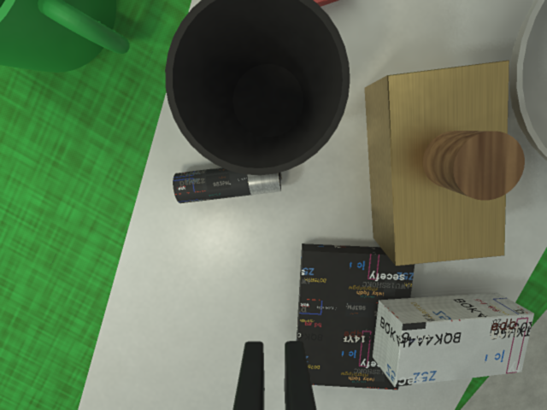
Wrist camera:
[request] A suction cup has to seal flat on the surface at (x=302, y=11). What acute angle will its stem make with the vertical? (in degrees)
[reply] 83
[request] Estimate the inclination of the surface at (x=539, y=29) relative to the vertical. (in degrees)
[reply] 54
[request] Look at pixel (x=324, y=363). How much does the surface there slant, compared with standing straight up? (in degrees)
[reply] 90
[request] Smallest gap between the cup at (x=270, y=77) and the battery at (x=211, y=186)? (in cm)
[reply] 1
